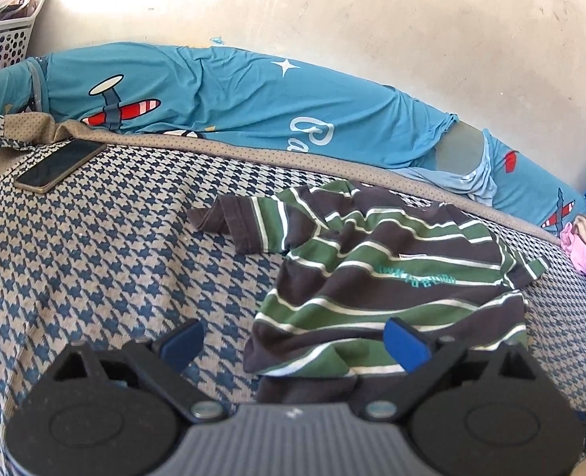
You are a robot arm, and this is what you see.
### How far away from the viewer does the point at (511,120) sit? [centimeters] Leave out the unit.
56.2

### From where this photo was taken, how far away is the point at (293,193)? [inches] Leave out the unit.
15.5

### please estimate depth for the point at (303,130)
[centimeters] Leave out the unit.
48.1

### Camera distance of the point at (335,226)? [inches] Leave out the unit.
13.9

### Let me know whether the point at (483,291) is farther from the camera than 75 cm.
no

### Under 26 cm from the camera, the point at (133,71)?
no

